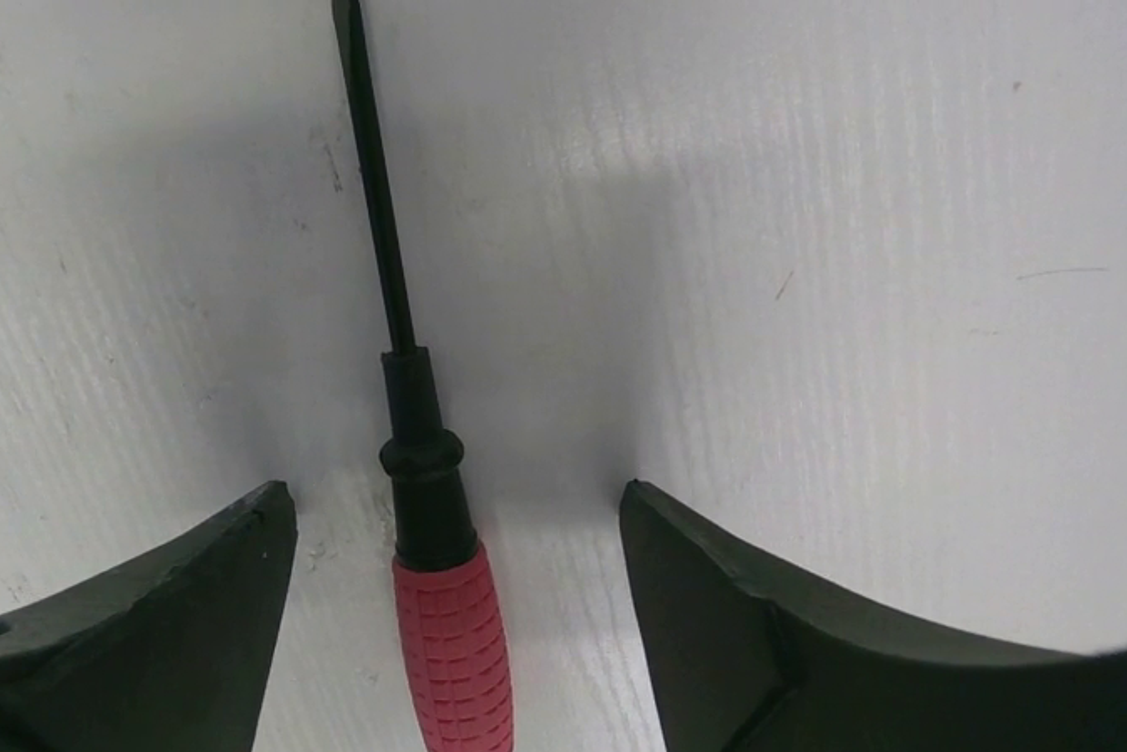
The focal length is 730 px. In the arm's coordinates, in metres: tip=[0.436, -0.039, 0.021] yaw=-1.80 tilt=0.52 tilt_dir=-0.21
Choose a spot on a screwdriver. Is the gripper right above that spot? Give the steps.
Screwdriver: pixel (449, 662)
Spot straight below the gripper: (459, 494)
Offset right in the image ≈ -0.001 m
Offset up in the image ≈ -0.029 m
Image right, in the arm's axes = (cos(yaw), sin(yaw)) = (cos(-1.80), sin(-1.80)) = (-0.227, -0.974)
Image up, in the arm's axes = (-sin(yaw), cos(yaw)) = (0.974, -0.227)
Move = offset right × image right + offset up × image up = -0.001 × (-0.227, -0.974) + (-0.029) × (0.974, -0.227) = (-0.028, 0.008) m
New position = tip + move = (0.436, -0.039) + (-0.028, 0.008) = (0.408, -0.031) m
Length of the move = √((-0.028)² + 0.008²) = 0.029 m
Lined up (within 0.02 m)? 0.029 ≥ 0.02, so no
